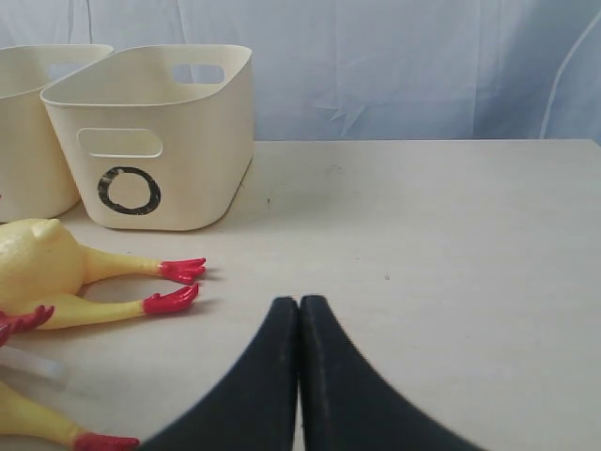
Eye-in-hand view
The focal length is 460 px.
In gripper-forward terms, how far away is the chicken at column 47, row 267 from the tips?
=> 0.225 m
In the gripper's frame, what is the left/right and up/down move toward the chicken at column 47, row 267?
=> 0.193 m left, then 0.100 m down
